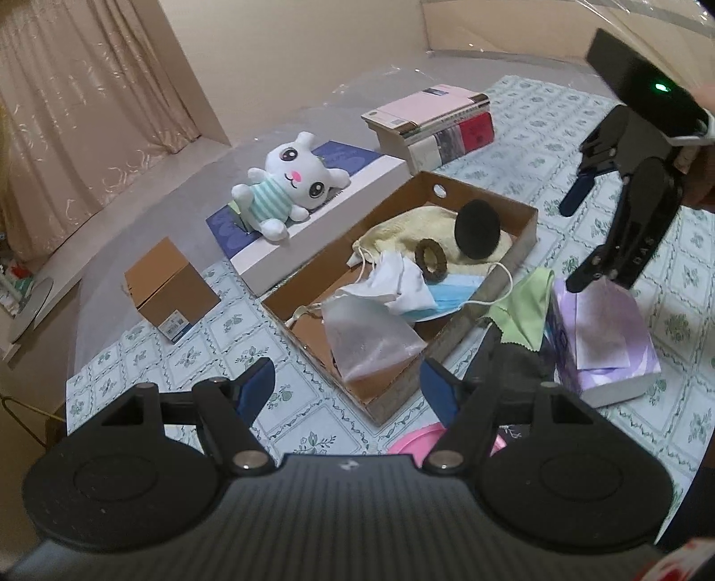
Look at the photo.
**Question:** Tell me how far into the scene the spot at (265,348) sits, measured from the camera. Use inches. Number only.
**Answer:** 17.9

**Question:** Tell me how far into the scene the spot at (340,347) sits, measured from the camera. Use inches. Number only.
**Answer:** 13.8

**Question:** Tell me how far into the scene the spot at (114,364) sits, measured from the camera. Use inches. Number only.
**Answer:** 20.7

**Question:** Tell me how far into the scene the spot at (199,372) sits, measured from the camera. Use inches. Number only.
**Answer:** 18.1

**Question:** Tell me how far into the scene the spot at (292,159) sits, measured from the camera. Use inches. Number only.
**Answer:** 19.6

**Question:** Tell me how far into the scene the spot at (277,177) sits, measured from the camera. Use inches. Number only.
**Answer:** 19.6

